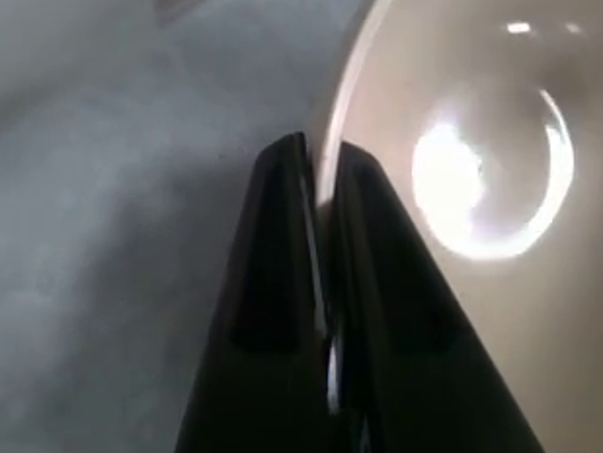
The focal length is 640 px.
> whats closer to the camera the spot at <229, 28> or the spot at <82, 59>
the spot at <82, 59>
> How far away from the viewer does the spot at <143, 225> sit? (in cm)
roughly 66.2 centimeters
> What's the distance from my viewpoint to the spot at <170, 141>? (in cm)
roughly 66.4 centimeters
> Depth check: is the spot at <596, 327> in front of the spot at <110, 239> from the camera's point of view? (yes/no)
yes
> Tell me how far into the scene the spot at <559, 77> sits, measured from the camera. (in cm)
roughly 16.5 centimeters
> Work out how far the spot at <596, 327> is from the spot at <229, 28>. (in cm)
roughly 57.8 centimeters
